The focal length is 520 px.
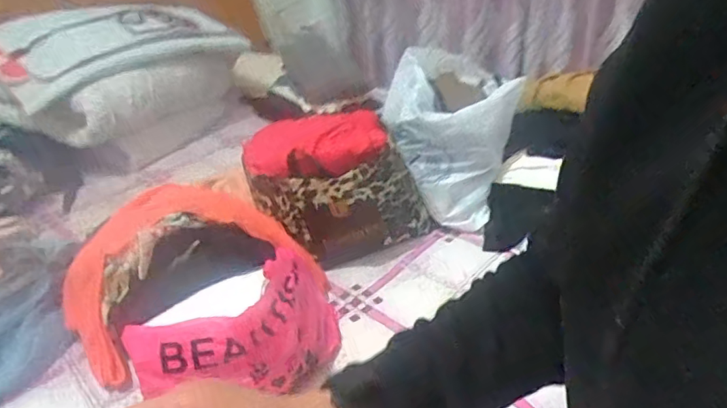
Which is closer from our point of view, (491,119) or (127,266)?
(127,266)

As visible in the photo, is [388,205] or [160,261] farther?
[388,205]

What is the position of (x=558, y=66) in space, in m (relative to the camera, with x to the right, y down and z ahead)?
(0.890, -0.625, 2.383)

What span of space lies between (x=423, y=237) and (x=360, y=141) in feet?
0.962

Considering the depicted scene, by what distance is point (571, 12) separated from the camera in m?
2.283

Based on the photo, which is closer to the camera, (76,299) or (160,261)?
(160,261)

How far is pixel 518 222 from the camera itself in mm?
1236

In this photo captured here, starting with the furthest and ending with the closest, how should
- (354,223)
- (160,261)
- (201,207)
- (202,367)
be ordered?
(354,223), (201,207), (160,261), (202,367)

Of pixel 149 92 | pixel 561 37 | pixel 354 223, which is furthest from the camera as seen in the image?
pixel 561 37

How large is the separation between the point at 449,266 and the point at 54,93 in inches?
50.13

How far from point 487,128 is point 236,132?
1.151 metres

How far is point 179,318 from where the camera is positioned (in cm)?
85.4

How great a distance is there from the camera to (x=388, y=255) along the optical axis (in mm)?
1228

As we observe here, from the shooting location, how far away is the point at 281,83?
2.618 metres

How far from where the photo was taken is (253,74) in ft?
8.116

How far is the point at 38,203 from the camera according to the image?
1.425 m

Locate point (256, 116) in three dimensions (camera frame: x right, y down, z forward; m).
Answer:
(-0.452, -0.370, 2.208)

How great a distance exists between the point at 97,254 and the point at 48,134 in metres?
0.845

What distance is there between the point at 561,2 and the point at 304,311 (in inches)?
82.02

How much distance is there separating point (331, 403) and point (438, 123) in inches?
37.80

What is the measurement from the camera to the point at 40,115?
157.7 cm

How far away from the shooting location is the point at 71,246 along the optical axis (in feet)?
3.683

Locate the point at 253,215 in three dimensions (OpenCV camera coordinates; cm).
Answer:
(-22.7, 2.3, 107.6)
